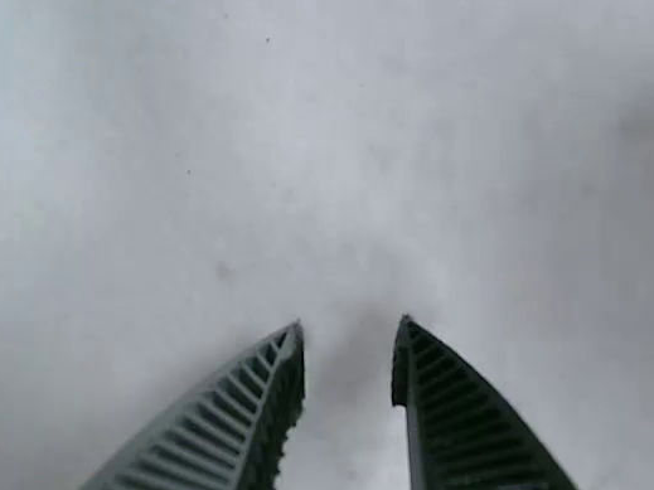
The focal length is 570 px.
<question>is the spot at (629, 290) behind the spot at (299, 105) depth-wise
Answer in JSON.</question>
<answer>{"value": false}</answer>
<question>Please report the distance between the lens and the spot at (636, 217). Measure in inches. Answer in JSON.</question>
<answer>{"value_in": 5}</answer>
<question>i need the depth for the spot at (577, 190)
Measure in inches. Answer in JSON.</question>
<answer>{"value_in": 6}</answer>
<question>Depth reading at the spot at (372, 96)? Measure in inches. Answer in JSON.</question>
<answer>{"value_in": 6}</answer>
